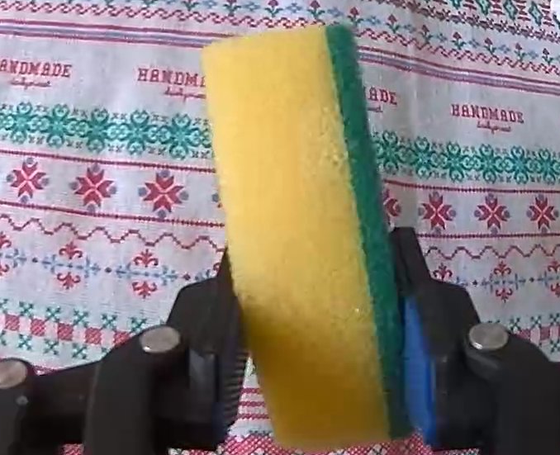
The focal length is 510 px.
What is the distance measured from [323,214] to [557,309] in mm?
162

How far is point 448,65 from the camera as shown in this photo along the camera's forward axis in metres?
0.220

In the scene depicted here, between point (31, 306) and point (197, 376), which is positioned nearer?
point (197, 376)

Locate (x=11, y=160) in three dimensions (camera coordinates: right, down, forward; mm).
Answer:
(-107, -22, 182)

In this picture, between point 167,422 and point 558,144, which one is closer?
point 167,422

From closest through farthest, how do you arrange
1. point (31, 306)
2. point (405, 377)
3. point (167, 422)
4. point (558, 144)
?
point (167, 422), point (405, 377), point (31, 306), point (558, 144)

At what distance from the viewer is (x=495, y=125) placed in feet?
0.713

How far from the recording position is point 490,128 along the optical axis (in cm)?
21.6

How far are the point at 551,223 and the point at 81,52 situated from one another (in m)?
0.222

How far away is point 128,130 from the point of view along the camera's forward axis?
0.190m

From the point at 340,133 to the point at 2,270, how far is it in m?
0.146

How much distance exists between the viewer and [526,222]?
8.27 inches

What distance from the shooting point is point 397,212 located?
19.7 centimetres

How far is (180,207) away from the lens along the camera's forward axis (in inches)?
7.37

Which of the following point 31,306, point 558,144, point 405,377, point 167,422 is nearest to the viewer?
point 167,422

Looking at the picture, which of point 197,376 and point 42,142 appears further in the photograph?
point 42,142

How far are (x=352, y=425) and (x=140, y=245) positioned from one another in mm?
110

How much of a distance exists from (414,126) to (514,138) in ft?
0.175

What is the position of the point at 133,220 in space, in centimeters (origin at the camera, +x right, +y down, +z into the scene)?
(-5.4, -0.1, 18.4)

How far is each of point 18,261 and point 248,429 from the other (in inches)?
4.08

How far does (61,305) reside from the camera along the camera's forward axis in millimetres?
175

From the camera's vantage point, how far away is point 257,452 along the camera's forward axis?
17.3 centimetres

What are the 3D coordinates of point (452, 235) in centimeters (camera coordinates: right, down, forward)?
(7.1, 0.5, 20.4)
